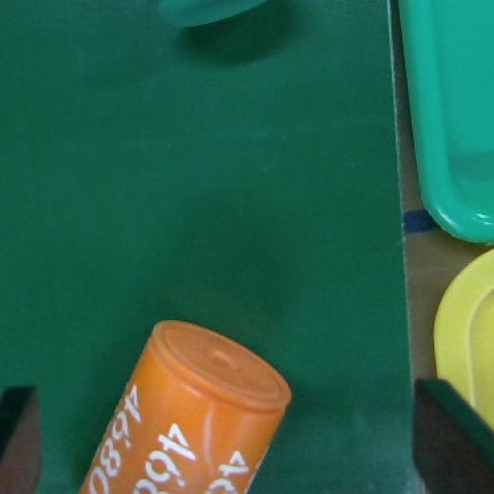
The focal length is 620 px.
(1) What's the spacing between the jaw tips and the orange cylinder at pixel (202, 407) in centimetres? Format: JSON
Solution: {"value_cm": 1.0}
